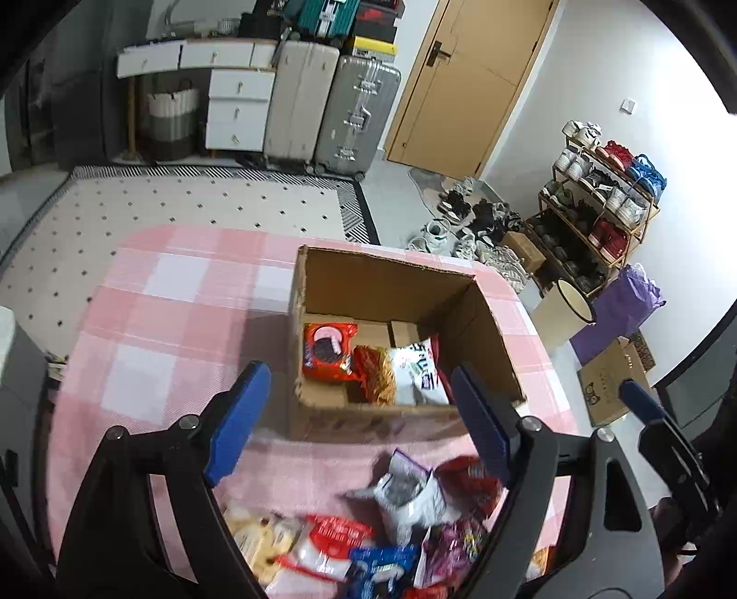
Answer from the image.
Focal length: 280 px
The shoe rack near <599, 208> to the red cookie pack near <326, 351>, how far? 215 centimetres
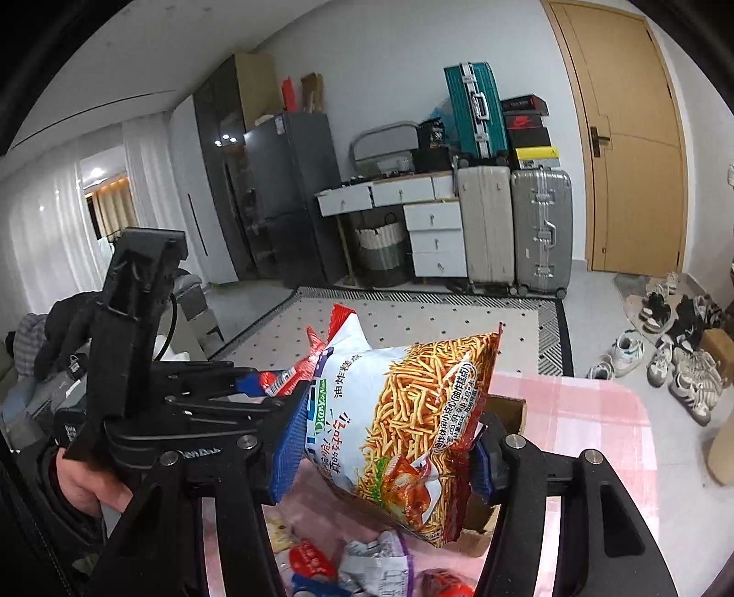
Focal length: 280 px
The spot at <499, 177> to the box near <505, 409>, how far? 182 centimetres
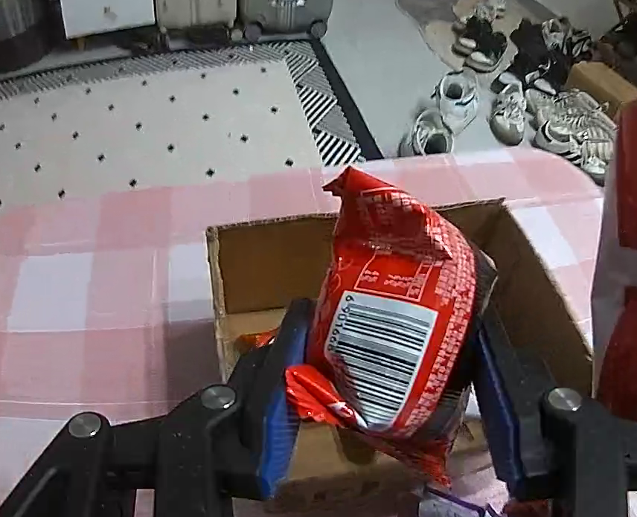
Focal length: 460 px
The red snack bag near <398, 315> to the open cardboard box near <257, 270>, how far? 28 centimetres
